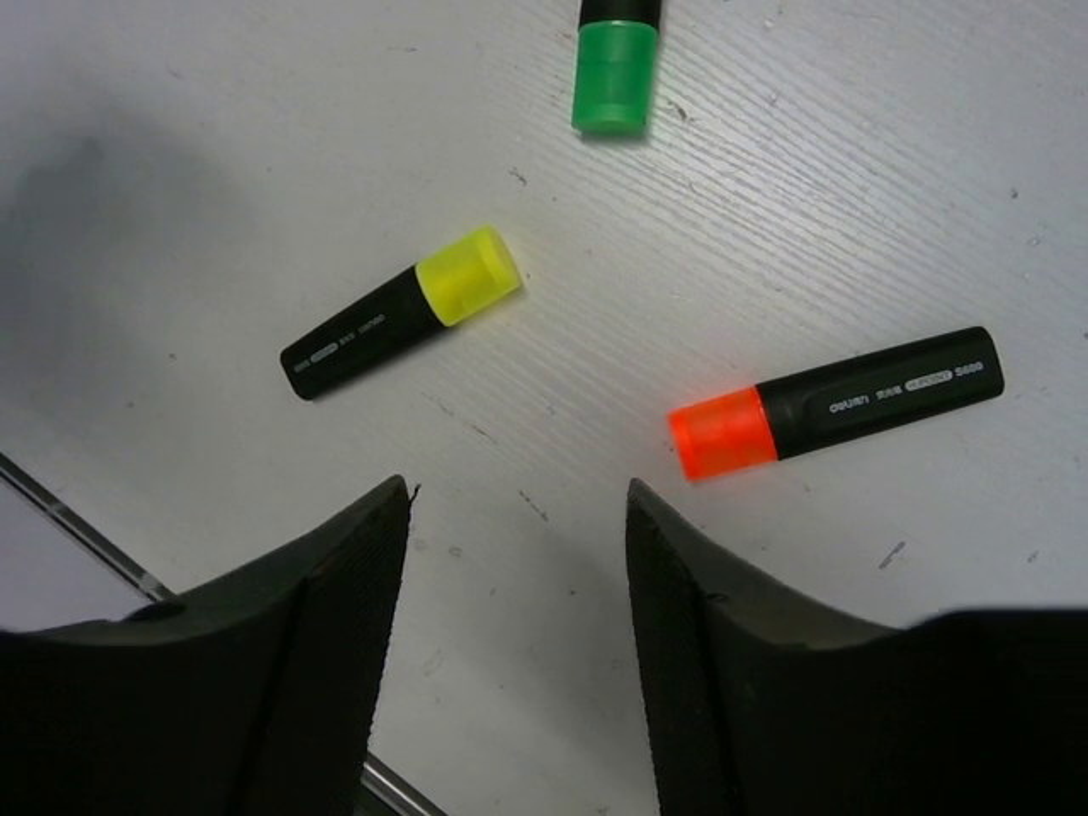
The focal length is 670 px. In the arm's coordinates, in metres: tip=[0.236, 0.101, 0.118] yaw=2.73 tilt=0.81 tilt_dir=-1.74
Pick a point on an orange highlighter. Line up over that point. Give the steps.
Orange highlighter: pixel (794, 415)
Going straight down, the gripper lands at: (599, 433)
Offset right in the image ≈ 0.069 m
Offset up in the image ≈ 0.010 m
Image right, in the arm's axes = (cos(yaw), sin(yaw)) = (cos(2.73), sin(2.73)) = (-0.916, 0.400)
Image up, in the arm's axes = (-sin(yaw), cos(yaw)) = (-0.400, -0.916)
Move = offset right × image right + offset up × image up = 0.069 × (-0.916, 0.400) + 0.010 × (-0.400, -0.916) = (-0.067, 0.018) m
Target = tip + move = (0.236, 0.101) + (-0.067, 0.018) = (0.169, 0.119) m
Length of the move = √((-0.067)² + 0.018²) = 0.069 m
Lined up already (within 0.02 m)? 0.069 ≥ 0.02, so no
